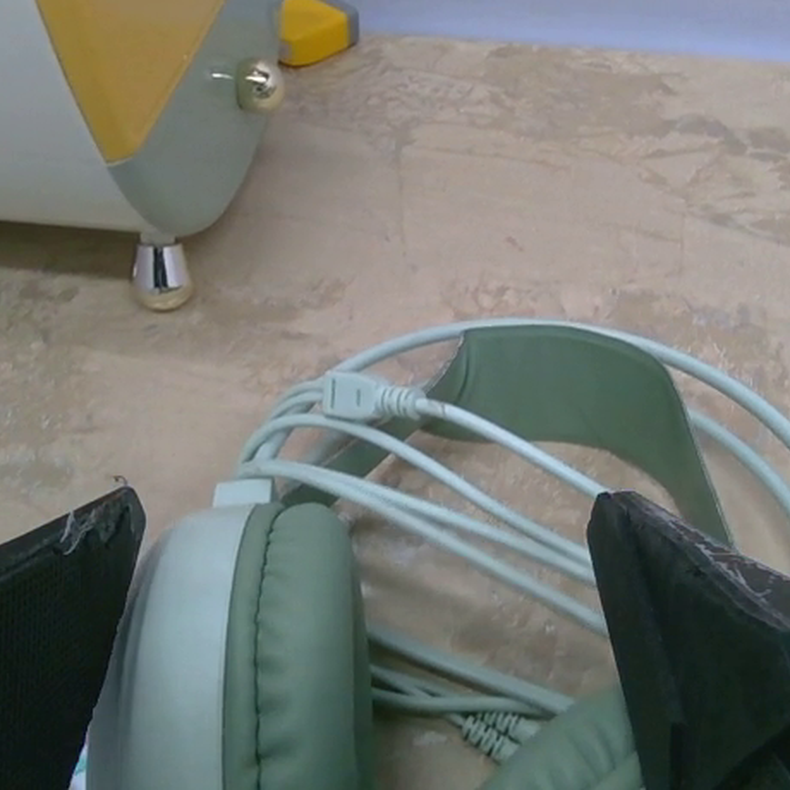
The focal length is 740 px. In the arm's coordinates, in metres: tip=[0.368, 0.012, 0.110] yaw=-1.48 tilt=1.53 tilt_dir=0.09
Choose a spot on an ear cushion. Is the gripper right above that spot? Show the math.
Ear cushion: at (294, 691)
Spot straight below the gripper: (391, 671)
Offset right in the picture ≈ -0.013 m
Offset up in the picture ≈ -0.036 m
Picture right, in the arm's axes = (cos(yaw), sin(yaw)) = (cos(-1.48), sin(-1.48)) = (0.091, -0.996)
Picture up, in the arm's axes = (-sin(yaw), cos(yaw)) = (0.996, 0.091)
Move = offset right × picture right + offset up × picture up = -0.013 × (0.091, -0.996) + (-0.036) × (0.996, 0.091) = (-0.037, 0.010) m
Goal = tip + move = (0.368, 0.012) + (-0.037, 0.010) = (0.331, 0.022) m
Distance to move = √((-0.037)² + 0.010²) = 0.038 m
Lined up (within 0.02 m)? 0.038 ≥ 0.02, so no
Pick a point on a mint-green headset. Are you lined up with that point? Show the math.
Mint-green headset: at (249, 682)
Spot straight below the gripper: (391, 671)
Offset right in the picture ≈ -0.020 m
Offset up in the picture ≈ -0.035 m
Picture right, in the arm's axes = (cos(yaw), sin(yaw)) = (cos(-1.48), sin(-1.48)) = (0.091, -0.996)
Picture up, in the arm's axes = (-sin(yaw), cos(yaw)) = (0.996, 0.091)
Move = offset right × picture right + offset up × picture up = -0.020 × (0.091, -0.996) + (-0.035) × (0.996, 0.091) = (-0.037, 0.017) m
Goal = tip + move = (0.368, 0.012) + (-0.037, 0.017) = (0.331, 0.029) m
Distance to move = √((-0.037)² + 0.017²) = 0.041 m
Lined up (within 0.02 m)? 0.041 ≥ 0.02, so no
